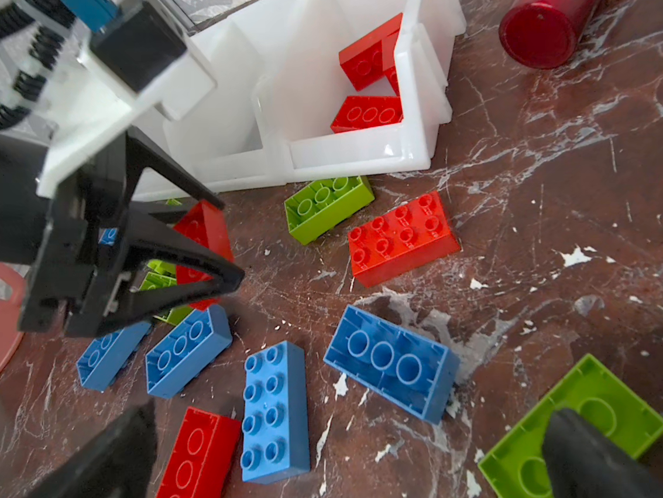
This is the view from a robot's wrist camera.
the lime green lego at (x=590, y=391) left-right relation to gripper:
Right.
the red lego at (x=407, y=236) left-right relation to gripper:
Right.
the red lego at (x=407, y=236) distance from viewpoint:
23.3 centimetres.
